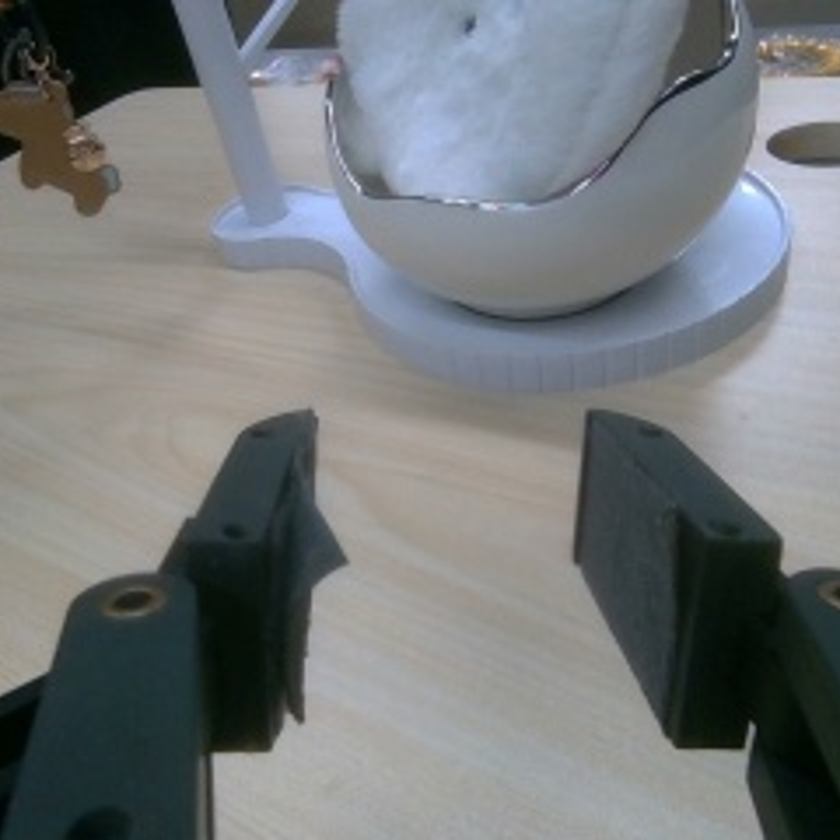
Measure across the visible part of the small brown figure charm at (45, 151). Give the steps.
True size ≈ 3.0 cm
Opposite edges: (22, 166), (84, 127)
Size in pixels = √((84 - 22)² + (166 - 127)²) = 73 px
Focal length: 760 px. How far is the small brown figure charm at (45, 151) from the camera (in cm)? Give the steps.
Depth = focal length · true size / size in pixels = 760 · 3.0 / 73 = 31.2 cm
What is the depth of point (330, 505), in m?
0.232
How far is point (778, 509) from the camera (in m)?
0.197
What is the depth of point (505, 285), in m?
0.228
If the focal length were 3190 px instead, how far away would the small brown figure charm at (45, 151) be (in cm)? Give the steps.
Depth = focal length · true size / size in pixels = 3190 · 3.0 / 73 = 131.1 cm
